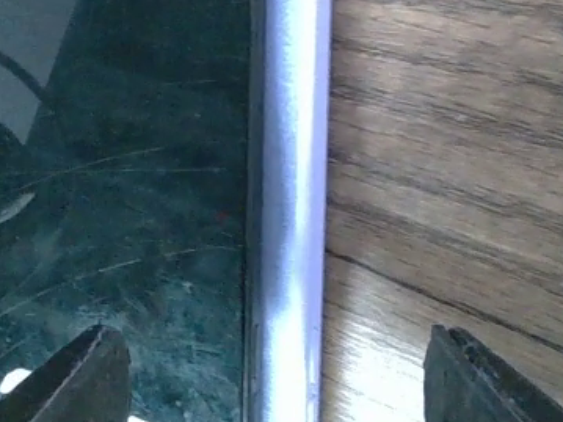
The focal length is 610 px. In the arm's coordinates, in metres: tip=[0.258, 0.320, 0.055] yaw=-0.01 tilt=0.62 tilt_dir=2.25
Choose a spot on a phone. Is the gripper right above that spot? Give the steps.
Phone: at (113, 223)
Going straight down, the gripper lands at: (351, 310)
Gap right in the image ~ -0.047 m
Gap up in the image ~ 0.019 m
Image right, in the arm's axes = (cos(yaw), sin(yaw)) = (cos(-0.01), sin(-0.01)) = (1.000, -0.010)
Image up, in the arm's axes = (-sin(yaw), cos(yaw)) = (0.010, 1.000)
Move = gap right * image right + gap up * image up = -0.047 * (1.000, -0.010) + 0.019 * (0.010, 1.000) = (-0.047, 0.019) m
Goal = tip + move = (0.258, 0.320) + (-0.047, 0.019) = (0.211, 0.339) m
Length of the move = sqrt((-0.047)**2 + 0.019**2) = 0.051 m
Lined up (within 0.02 m)? 0.051 >= 0.02, so no
